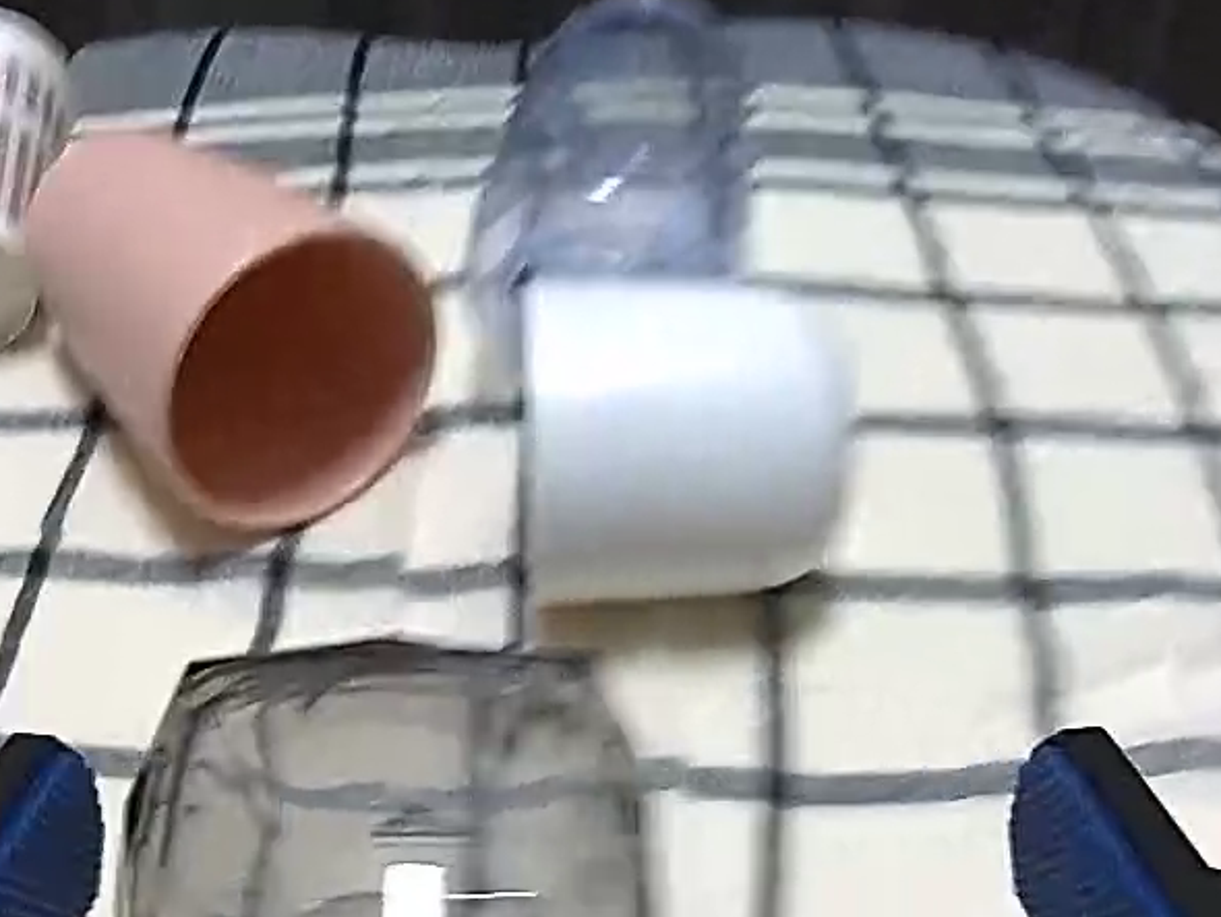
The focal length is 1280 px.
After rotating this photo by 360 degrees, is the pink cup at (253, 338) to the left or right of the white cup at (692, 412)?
Left
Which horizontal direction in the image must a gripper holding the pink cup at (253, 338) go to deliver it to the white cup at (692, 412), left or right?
Right
